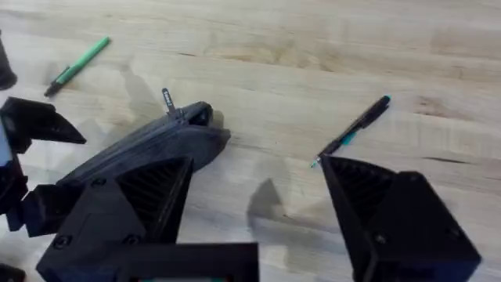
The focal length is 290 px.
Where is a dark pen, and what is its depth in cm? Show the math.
Location: (378, 108)
Opposite edges: (311, 167), (390, 98)
Size in the image = sqrt((390 - 311)^2 + (167 - 98)^2) = 105 px
Real size: about 14.4 cm
Distance = focal length * real size / size in the image = 290 * 14.4 / 105 = 39.8 cm
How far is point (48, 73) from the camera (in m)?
0.504
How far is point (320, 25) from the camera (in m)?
0.444
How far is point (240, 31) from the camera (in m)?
0.463
